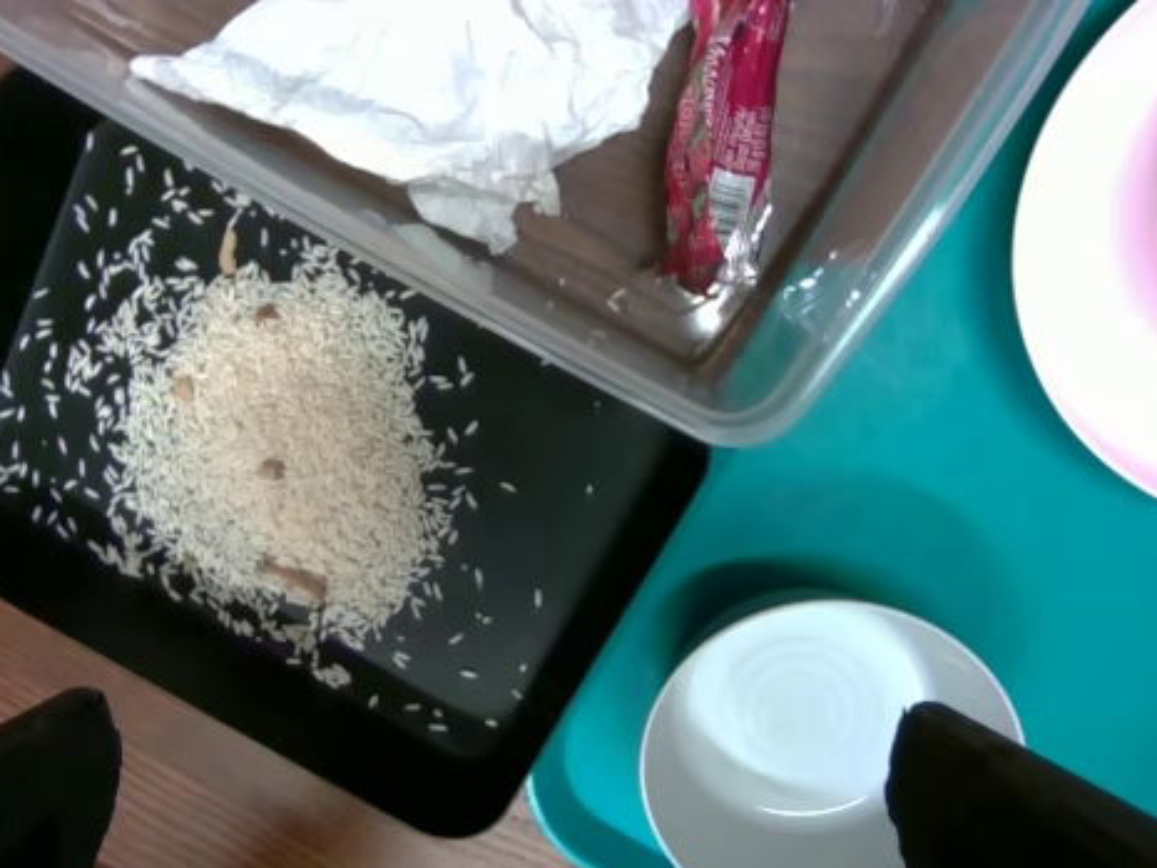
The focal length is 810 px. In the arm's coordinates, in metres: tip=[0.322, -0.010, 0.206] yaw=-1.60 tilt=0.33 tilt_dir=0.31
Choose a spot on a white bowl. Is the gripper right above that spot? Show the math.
White bowl: at (785, 700)
Going straight down, the gripper lands at: (576, 450)
Error right in the image ≈ 0.081 m
Error up in the image ≈ -0.093 m
Image right, in the arm's axes = (cos(yaw), sin(yaw)) = (cos(-1.60), sin(-1.60)) = (-0.029, -1.000)
Image up, in the arm's axes = (-sin(yaw), cos(yaw)) = (1.000, -0.029)
Move = error right × image right + error up × image up = 0.081 × (-0.029, -1.000) + (-0.093) × (1.000, -0.029) = (-0.095, -0.078) m
New position = tip + move = (0.322, -0.010) + (-0.095, -0.078) = (0.227, -0.088) m
Distance to move = √((-0.095)² + (-0.078)²) = 0.123 m
Lined up (within 0.02 m)? 0.123 ≥ 0.02, so no
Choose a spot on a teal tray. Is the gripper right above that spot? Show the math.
Teal tray: at (934, 506)
Going straight down, the gripper lands at: (576, 450)
Error right in the image ≈ 0.130 m
Error up in the image ≈ -0.016 m
Image right, in the arm's axes = (cos(yaw), sin(yaw)) = (cos(-1.60), sin(-1.60)) = (-0.029, -1.000)
Image up, in the arm's axes = (-sin(yaw), cos(yaw)) = (1.000, -0.029)
Move = error right × image right + error up × image up = 0.130 × (-0.029, -1.000) + (-0.016) × (1.000, -0.029) = (-0.020, -0.130) m
New position = tip + move = (0.322, -0.010) + (-0.020, -0.130) = (0.302, -0.140) m
Distance to move = √((-0.020)² + (-0.130)²) = 0.132 m
Lined up (within 0.02 m)? 0.132 ≥ 0.02, so no
